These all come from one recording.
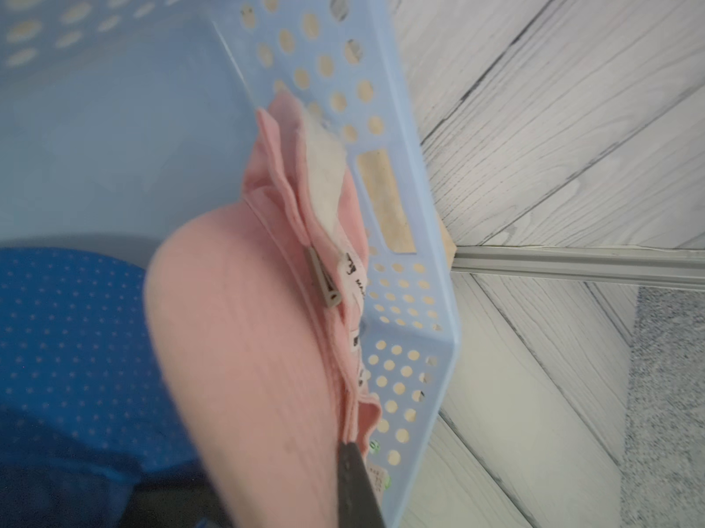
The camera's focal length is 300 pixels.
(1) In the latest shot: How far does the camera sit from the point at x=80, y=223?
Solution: 4.0 in
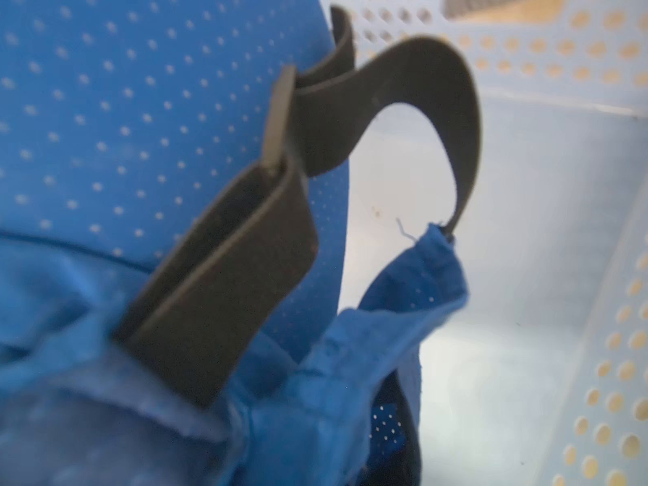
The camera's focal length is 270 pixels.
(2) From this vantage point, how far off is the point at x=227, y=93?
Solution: 2.5 in
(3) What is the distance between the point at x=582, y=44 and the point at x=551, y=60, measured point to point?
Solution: 0.6 in
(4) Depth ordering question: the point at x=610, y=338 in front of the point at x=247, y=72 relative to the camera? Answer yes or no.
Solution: no
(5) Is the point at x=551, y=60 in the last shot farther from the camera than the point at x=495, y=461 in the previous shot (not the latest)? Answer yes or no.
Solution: no
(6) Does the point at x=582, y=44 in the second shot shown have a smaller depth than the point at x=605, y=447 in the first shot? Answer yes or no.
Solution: yes
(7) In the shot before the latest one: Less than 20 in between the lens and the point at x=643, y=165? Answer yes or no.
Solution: yes
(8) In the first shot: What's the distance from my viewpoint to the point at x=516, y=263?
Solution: 15.3 in
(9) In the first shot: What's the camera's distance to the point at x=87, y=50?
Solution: 4.2 in
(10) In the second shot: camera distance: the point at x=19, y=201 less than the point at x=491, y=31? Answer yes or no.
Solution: yes
